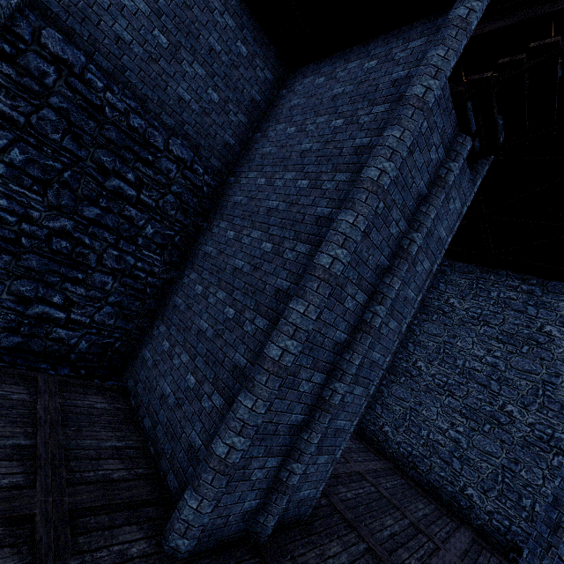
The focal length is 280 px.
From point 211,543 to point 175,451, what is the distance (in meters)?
1.43

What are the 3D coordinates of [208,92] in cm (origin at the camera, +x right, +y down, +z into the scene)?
(-189, -485, 724)

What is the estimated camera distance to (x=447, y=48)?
14.3 ft

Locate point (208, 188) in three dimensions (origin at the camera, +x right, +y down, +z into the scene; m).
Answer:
(-2.01, -2.56, 7.70)

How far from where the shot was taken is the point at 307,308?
13.2ft

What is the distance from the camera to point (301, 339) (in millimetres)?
4055

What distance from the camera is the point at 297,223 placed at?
5.38 metres

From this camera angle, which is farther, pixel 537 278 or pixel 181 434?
pixel 537 278

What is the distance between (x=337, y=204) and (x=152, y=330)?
18.1 ft

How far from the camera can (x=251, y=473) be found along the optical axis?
4.23 metres

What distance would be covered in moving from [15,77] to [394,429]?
1629 cm

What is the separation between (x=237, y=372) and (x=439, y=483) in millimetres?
11535

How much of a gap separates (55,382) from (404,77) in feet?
29.4

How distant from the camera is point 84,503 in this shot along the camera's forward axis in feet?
12.3

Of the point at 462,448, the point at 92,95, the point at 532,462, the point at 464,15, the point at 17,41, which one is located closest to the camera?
the point at 464,15

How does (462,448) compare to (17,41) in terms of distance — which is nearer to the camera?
(17,41)

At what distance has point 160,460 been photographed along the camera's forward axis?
5062 millimetres

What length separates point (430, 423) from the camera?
12195 mm

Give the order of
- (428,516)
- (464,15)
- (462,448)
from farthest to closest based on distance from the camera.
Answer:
(462,448) → (428,516) → (464,15)

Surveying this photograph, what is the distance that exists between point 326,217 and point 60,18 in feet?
20.4

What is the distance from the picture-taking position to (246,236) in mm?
6293

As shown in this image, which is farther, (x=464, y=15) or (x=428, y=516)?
(x=428, y=516)

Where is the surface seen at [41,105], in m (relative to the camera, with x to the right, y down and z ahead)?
(-4.36, -3.21, 5.12)
